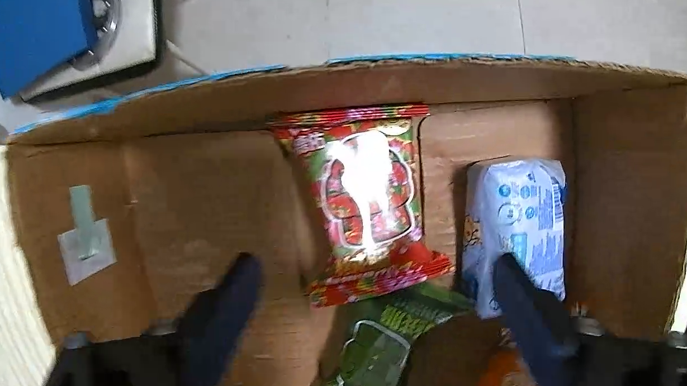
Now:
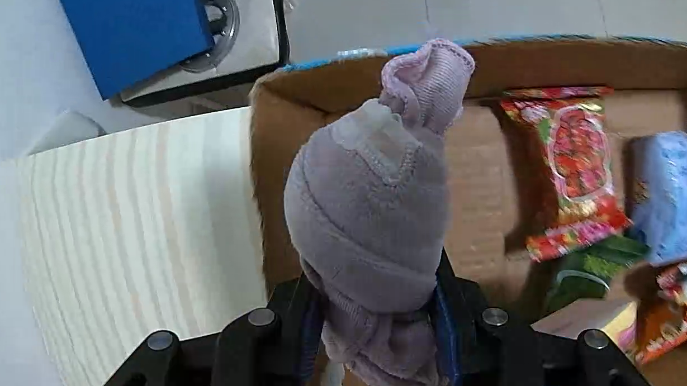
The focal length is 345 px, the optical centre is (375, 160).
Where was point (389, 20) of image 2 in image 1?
[287, 6]
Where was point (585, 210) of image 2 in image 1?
[373, 259]
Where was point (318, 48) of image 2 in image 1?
[215, 35]
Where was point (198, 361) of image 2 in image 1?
on the gripper
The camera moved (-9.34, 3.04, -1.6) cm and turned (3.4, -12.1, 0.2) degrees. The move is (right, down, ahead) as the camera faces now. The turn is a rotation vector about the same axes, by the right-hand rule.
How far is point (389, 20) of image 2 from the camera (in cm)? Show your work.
In image 1: (287, 6)
Lens distortion: too large to triangulate
Depth by eye ~ 90.6 cm
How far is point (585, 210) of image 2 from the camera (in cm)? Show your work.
In image 1: (373, 259)
Lens distortion: too large to triangulate
Depth by eye ~ 18.4 cm
